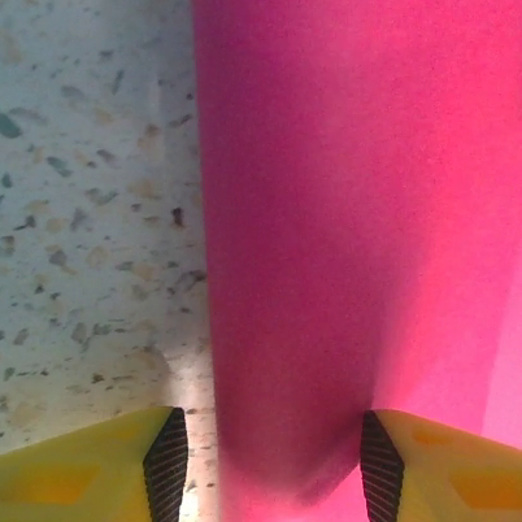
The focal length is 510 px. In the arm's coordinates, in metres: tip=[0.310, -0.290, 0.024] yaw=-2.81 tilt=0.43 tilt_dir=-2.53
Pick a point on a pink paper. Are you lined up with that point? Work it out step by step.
Pink paper: pixel (326, 304)
Where the gripper would land: (268, 423)
Error right in the image ≈ 0.010 m
Error up in the image ≈ 0.024 m
Image right, in the arm's axes = (cos(yaw), sin(yaw)) = (cos(-2.81), sin(-2.81)) = (-0.946, -0.326)
Image up, in the arm's axes = (-sin(yaw), cos(yaw)) = (0.326, -0.946)
Move = error right × image right + error up × image up = 0.010 × (-0.946, -0.326) + 0.024 × (0.326, -0.946) = (-0.002, -0.026) m
Goal = tip + move = (0.310, -0.290) + (-0.002, -0.026) = (0.308, -0.316) m
Length of the move = √((-0.002)² + (-0.026)²) = 0.026 m
Lined up (within 0.02 m)? 0.026 ≥ 0.02, so no
